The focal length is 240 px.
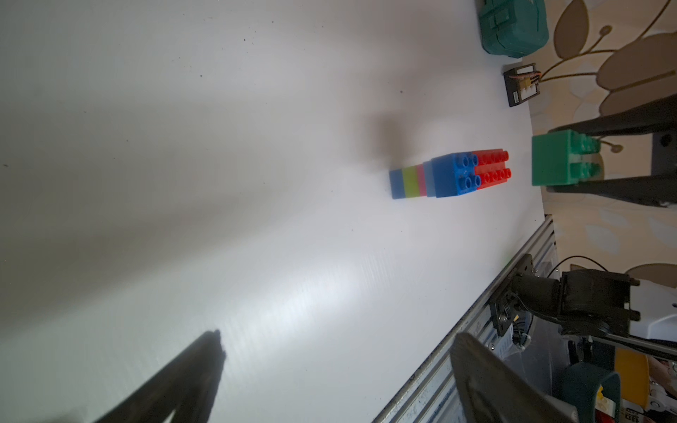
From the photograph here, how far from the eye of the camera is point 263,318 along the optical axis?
0.620ft

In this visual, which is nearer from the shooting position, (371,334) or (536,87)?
(371,334)

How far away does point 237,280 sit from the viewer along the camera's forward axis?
178 mm

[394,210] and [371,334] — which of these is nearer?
[371,334]

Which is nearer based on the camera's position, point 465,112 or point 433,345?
point 433,345

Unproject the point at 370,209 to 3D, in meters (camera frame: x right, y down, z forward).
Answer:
(0.037, -0.001, 0.258)

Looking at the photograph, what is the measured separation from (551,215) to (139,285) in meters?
0.846

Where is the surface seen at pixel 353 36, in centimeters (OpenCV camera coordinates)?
(1.8, -17.4, 25.2)

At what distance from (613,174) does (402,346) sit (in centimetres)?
63.6

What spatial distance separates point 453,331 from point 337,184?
0.904ft

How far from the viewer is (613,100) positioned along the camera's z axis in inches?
19.63

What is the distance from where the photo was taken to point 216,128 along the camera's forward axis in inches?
6.84

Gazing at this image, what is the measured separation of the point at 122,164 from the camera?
5.65 inches

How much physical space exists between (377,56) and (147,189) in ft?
0.839

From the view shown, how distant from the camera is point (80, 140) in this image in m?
0.134

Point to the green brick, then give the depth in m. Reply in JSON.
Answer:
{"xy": [553, 157], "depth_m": 0.158}

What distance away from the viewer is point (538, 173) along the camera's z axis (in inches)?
6.55

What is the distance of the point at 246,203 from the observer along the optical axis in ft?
0.604
